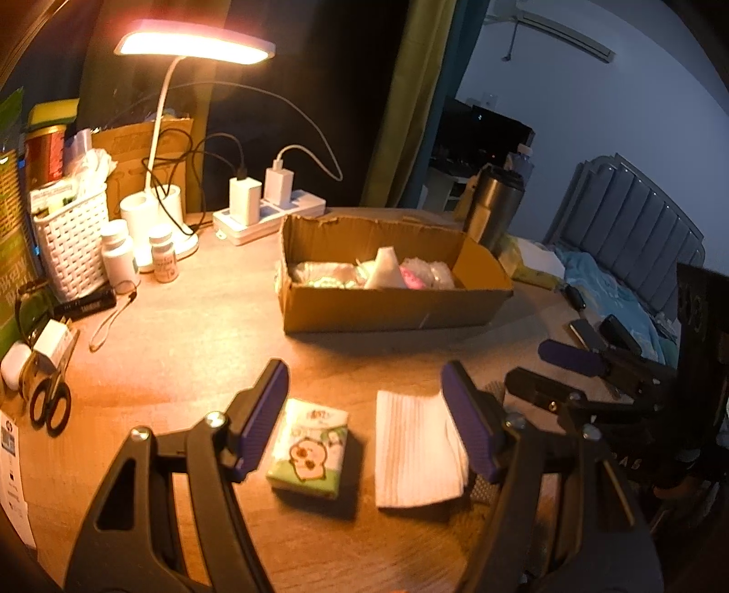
(1) Next, the distance between the folded white cloth at (415, 452) and the small bottles at (165, 256). I need it in cm. Roughly is fine.
Solution: About 31 centimetres, straight-line.
(2) Next, the distance between pixel (482, 448) and pixel (459, 517). I need it in cm. Roughly is fine.
Solution: About 15 centimetres, straight-line.
(3) Next, the distance between pixel (452, 440) and pixel (361, 84). I need it in cm. Roughly is fine.
Solution: About 100 centimetres, straight-line.
